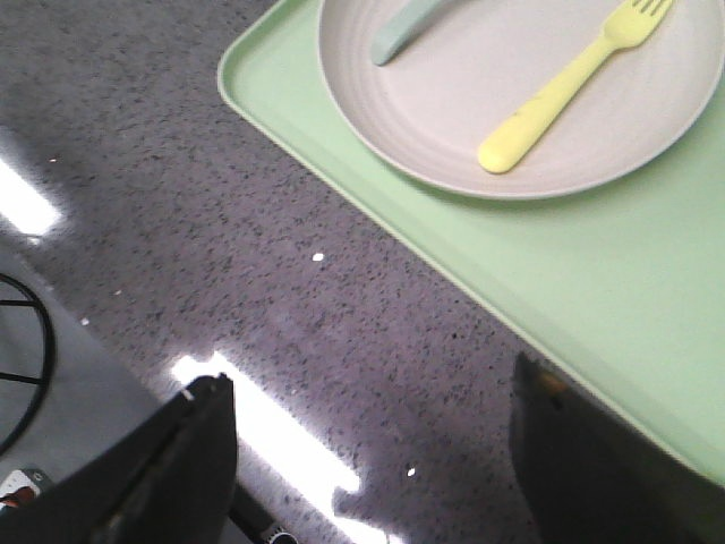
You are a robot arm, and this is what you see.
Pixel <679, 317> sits 27.8 cm from the camera.
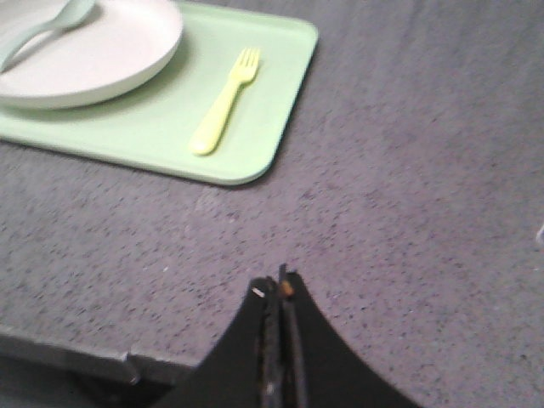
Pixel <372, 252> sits 29.9 cm from the camera.
